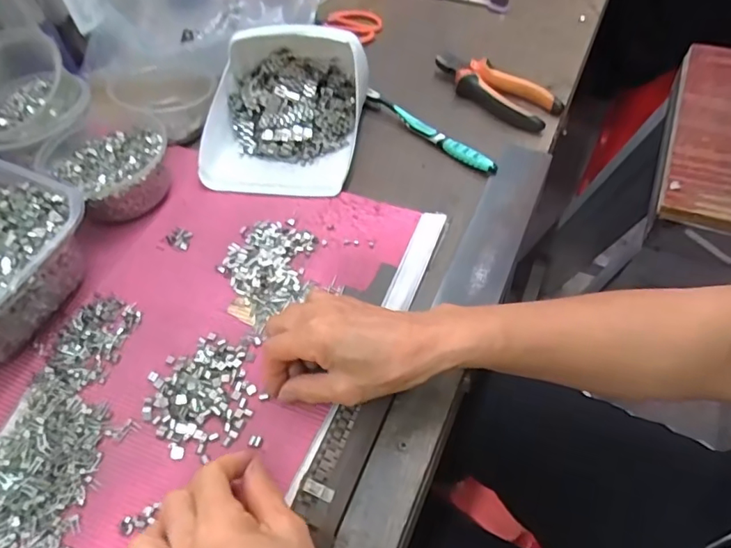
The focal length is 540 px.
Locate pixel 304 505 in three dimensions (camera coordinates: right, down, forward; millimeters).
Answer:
(-39, 149, 345)

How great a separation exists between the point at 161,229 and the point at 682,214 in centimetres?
51.0

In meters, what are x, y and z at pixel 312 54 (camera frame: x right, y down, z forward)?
(-0.058, -0.239, 0.584)

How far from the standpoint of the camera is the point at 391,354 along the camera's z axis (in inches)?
13.51

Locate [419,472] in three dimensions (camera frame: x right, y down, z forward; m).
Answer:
(0.037, 0.137, 0.372)

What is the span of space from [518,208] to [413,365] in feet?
0.72

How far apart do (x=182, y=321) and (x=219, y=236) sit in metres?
0.09

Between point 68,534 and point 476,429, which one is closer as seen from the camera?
point 68,534

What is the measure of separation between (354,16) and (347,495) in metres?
0.59

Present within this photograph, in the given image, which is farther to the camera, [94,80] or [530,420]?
[94,80]

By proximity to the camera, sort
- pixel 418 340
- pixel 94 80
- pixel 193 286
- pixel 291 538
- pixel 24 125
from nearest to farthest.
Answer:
pixel 291 538, pixel 418 340, pixel 193 286, pixel 24 125, pixel 94 80

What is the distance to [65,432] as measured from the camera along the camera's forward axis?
38.7 cm

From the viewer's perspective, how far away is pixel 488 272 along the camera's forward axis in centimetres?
45.7

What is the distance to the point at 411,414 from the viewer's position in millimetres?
396

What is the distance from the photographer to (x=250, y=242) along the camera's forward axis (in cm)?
48.1

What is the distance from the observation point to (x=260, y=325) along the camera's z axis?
43.5cm

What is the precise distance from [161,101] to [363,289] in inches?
13.32

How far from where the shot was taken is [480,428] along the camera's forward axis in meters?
0.56

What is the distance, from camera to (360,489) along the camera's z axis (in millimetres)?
368

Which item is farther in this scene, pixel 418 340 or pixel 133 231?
pixel 133 231

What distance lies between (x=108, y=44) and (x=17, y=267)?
1.160 ft

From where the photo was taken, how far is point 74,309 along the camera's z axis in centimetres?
45.1

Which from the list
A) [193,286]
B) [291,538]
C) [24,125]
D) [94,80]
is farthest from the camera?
[94,80]
